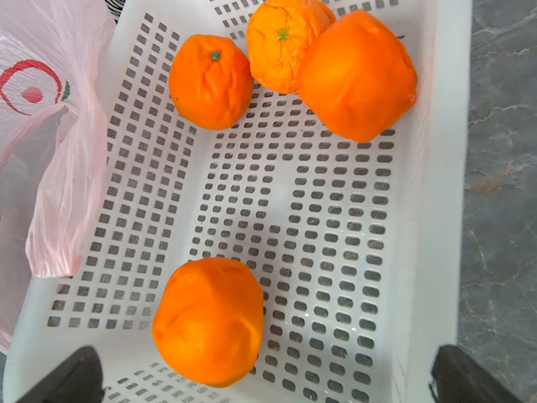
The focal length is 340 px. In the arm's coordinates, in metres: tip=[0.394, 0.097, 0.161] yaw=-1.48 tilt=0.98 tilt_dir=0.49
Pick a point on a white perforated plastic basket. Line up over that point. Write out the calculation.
White perforated plastic basket: pixel (339, 215)
Spot straight below the gripper: (393, 343)
Error right in the picture ≈ -0.028 m
Error up in the picture ≈ 0.080 m
Picture right, in the arm's axes = (cos(yaw), sin(yaw)) = (cos(-1.48), sin(-1.48)) = (0.091, -0.996)
Picture up, in the arm's axes = (-sin(yaw), cos(yaw)) = (0.996, 0.091)
Move = error right × picture right + error up × picture up = -0.028 × (0.091, -0.996) + 0.080 × (0.996, 0.091) = (0.077, 0.035) m
New position = tip + move = (0.394, 0.097) + (0.077, 0.035) = (0.471, 0.132) m
Length of the move = √(0.077² + 0.035²) = 0.085 m
Lined up already (within 0.02 m)? 0.085 ≥ 0.02, so no
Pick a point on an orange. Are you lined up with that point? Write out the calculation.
Orange: pixel (209, 313)
Spot straight below the gripper: (393, 343)
Error right in the picture ≈ -0.089 m
Error up in the picture ≈ 0.015 m
Picture right, in the arm's axes = (cos(yaw), sin(yaw)) = (cos(-1.48), sin(-1.48)) = (0.091, -0.996)
Picture up, in the arm's axes = (-sin(yaw), cos(yaw)) = (0.996, 0.091)
Move = error right × picture right + error up × picture up = -0.089 × (0.091, -0.996) + 0.015 × (0.996, 0.091) = (0.007, 0.090) m
New position = tip + move = (0.394, 0.097) + (0.007, 0.090) = (0.401, 0.187) m
Length of the move = √(0.007² + 0.090²) = 0.090 m
Lined up (within 0.02 m)? 0.090 ≥ 0.02, so no
